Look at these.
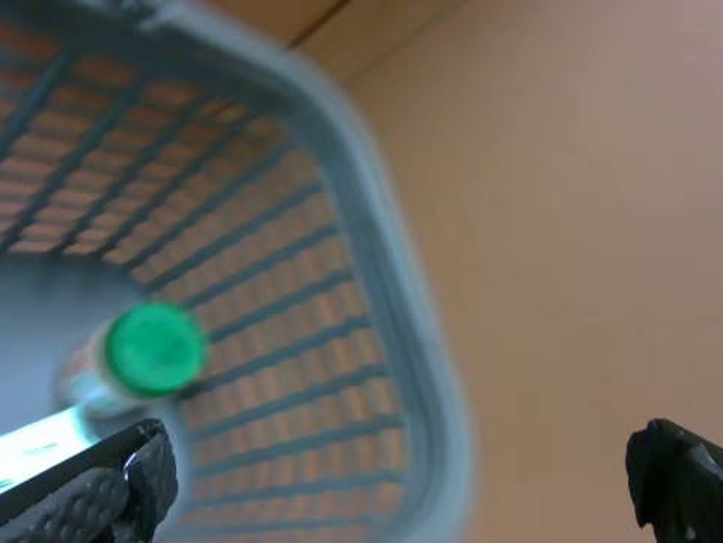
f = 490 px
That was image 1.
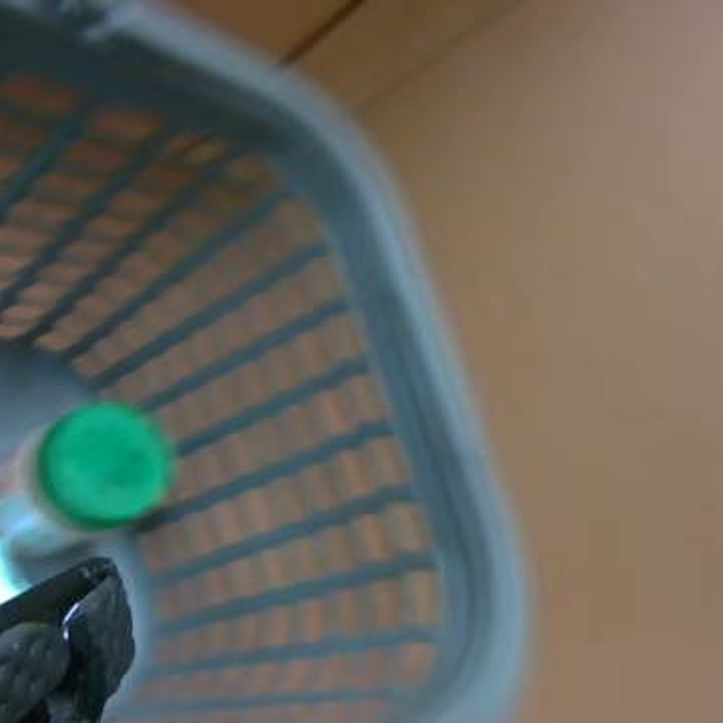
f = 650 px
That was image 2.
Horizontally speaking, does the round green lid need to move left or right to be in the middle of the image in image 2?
Right

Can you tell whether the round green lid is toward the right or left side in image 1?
Left

